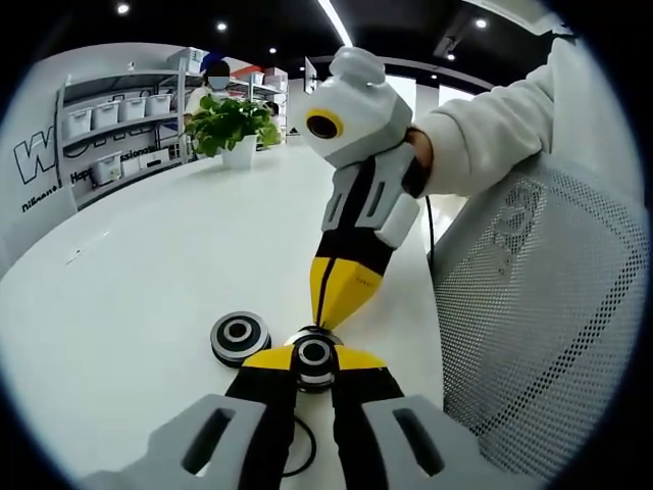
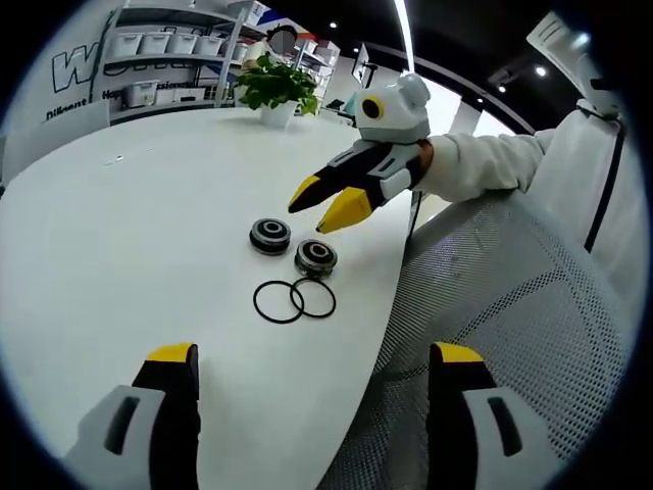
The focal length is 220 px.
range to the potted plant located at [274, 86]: 64.4 centimetres
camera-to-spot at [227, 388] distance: 11.1 centimetres
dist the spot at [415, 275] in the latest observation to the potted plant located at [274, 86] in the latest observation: 81.8 centimetres
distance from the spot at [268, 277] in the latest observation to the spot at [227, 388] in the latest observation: 10.9 centimetres
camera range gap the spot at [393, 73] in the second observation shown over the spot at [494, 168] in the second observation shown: 358.6 centimetres
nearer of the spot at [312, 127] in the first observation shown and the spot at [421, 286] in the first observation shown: the spot at [312, 127] in the first observation shown
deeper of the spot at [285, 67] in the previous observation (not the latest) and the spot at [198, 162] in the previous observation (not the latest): the spot at [285, 67] in the previous observation (not the latest)
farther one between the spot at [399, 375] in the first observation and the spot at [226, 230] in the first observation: the spot at [226, 230] in the first observation
